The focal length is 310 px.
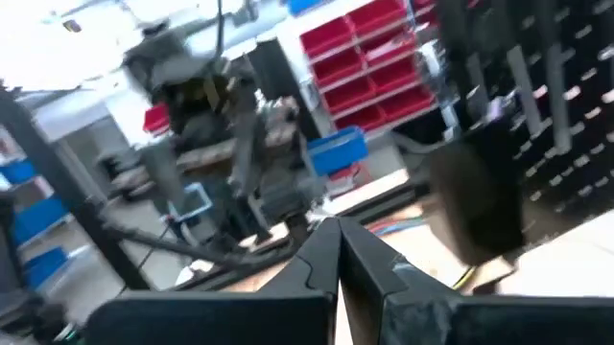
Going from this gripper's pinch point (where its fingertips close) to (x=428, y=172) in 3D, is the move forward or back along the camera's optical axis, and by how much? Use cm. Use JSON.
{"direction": "forward", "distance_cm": 14.6}

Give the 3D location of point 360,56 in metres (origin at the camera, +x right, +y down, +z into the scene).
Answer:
(0.582, -1.316, 3.438)

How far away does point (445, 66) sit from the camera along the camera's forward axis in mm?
294

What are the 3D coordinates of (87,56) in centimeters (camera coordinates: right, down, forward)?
(-308.1, -165.5, 428.8)

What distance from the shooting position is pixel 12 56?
151.53 inches

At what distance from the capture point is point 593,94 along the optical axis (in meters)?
0.18

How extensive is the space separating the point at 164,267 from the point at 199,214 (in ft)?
3.01

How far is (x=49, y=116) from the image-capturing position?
14.521 feet

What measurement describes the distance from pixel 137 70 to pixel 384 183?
62.6 cm

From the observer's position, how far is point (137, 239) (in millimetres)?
618

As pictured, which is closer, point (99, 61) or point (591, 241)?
point (591, 241)

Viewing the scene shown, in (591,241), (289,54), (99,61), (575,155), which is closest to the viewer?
(591,241)

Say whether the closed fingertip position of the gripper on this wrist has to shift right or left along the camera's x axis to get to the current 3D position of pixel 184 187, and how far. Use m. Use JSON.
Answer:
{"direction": "left", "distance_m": 0.117}

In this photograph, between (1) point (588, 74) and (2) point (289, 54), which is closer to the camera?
(1) point (588, 74)

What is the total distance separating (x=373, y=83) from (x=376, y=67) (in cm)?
17.8

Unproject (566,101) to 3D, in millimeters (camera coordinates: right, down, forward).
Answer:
(168, -48, 199)

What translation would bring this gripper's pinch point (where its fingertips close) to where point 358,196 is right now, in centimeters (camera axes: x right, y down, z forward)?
(11.8, 3.9, 68.0)

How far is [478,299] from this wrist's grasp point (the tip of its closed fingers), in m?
0.07

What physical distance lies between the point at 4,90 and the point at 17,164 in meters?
3.81

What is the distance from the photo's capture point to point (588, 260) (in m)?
0.15

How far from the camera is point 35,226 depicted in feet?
10.87

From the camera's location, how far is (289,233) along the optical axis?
675mm

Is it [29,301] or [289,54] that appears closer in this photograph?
[29,301]

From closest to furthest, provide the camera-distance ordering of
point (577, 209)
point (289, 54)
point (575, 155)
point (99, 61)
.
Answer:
point (575, 155)
point (577, 209)
point (289, 54)
point (99, 61)

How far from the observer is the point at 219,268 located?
721 millimetres

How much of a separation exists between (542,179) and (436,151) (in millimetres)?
98

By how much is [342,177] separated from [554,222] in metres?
2.56
